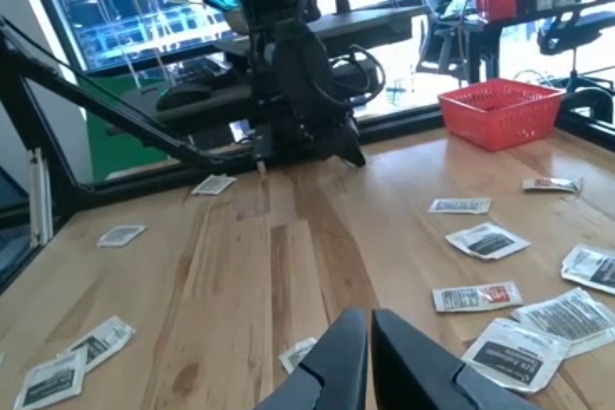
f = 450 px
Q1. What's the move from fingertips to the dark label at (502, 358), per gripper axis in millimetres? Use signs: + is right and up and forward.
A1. 97, -108, 145

